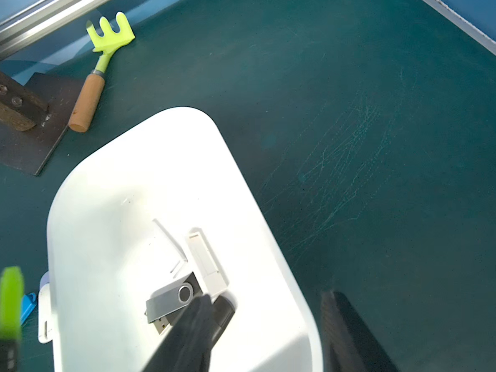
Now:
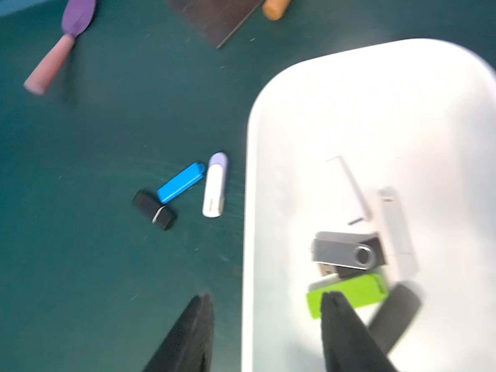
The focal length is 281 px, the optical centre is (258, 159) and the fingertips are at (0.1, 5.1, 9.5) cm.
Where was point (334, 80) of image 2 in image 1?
[120, 162]
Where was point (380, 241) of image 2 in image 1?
[194, 273]
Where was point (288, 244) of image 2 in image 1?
[126, 320]
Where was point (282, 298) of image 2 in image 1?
out of view
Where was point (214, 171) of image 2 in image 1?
[44, 292]
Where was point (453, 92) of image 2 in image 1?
[203, 139]
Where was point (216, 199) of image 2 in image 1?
[50, 319]
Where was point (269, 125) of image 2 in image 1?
[71, 223]
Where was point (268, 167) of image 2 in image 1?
[81, 259]
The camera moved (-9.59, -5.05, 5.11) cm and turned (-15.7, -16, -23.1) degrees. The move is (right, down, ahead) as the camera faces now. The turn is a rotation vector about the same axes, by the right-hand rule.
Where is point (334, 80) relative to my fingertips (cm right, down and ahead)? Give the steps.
Same point in image 1: (120, 162)
Lens distortion: small
Corrected for the turn = (120, 162) rotated by (15.7, 16, 23.1) degrees = (226, 50)
Disparity in x = 226 - 334 = -108 px
Pixels from centre = 226 - 258 = -32 px
Depth = (focal length · move right - pixels from centre · move ahead) / disparity = (281 · (-9.59) - (-32) · 5.11) / (-108) = (-2694.79 - (-163.52)) / (-108) = -2531.27 / (-108) = 23.4 cm
Right of the camera ≈ 6.3 cm
Down from the camera ≈ -6.2 cm
Offset = (right, down, depth) - fingertips = (6.3, -6.2, 23.4) - (0.1, 5.1, 9.5) = (6.2, -11.3, 13.9) cm
Between the fingers? no
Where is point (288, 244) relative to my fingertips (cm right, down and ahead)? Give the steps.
Same point in image 1: (126, 320)
Lens distortion: small
Corrected for the turn = (126, 320) rotated by (15.7, 16, 23.1) degrees = (189, 183)
Disparity in x = 189 - 288 = -99 px
Pixels from centre = 189 - 258 = -69 px
Depth = (focal length · move right - pixels from centre · move ahead) / disparity = (281 · (-9.59) - (-69) · 5.11) / (-99) = (-2694.79 - (-352.59)) / (-99) = -2342.2 / (-99) = 23.7 cm
Right of the camera ≈ 2.5 cm
Down from the camera ≈ 6.6 cm
Offset = (right, down, depth) - fingertips = (2.5, 6.6, 23.7) - (0.1, 5.1, 9.5) = (2.4, 1.5, 14.2) cm
Between the fingers? no
